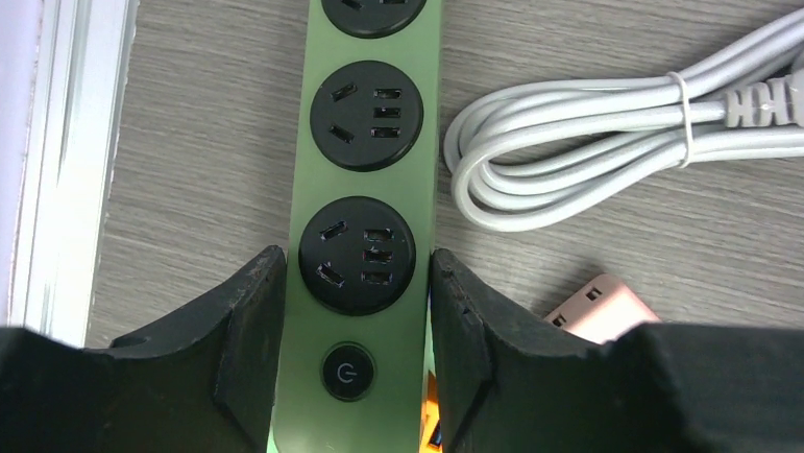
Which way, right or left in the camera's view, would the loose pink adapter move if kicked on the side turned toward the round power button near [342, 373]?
right
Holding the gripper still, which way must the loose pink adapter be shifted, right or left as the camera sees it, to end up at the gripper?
left
